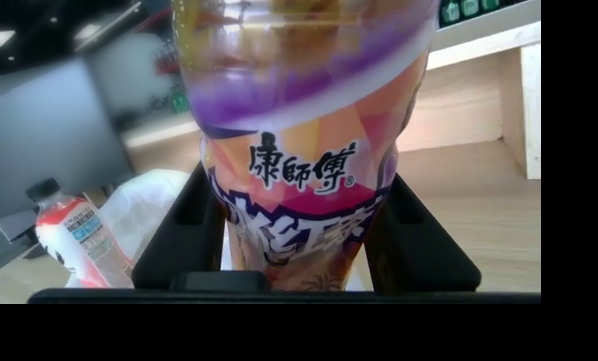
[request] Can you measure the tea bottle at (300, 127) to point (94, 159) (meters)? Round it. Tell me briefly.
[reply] Straight line: 0.76 metres.
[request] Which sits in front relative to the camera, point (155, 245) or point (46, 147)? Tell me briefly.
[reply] Looks like point (155, 245).
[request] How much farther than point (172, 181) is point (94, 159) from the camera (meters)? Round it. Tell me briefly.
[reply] Roughly 0.25 metres farther from the camera.
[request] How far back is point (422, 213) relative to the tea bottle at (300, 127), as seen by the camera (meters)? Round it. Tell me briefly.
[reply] About 0.02 metres further away.
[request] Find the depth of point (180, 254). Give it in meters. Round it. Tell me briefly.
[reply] About 0.07 metres.
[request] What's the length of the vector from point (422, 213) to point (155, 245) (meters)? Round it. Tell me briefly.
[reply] Approximately 0.08 metres.
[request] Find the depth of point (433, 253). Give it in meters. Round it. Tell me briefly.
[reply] It's 0.07 metres away.
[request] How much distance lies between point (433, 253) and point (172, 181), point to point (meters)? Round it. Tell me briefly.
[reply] 0.41 metres
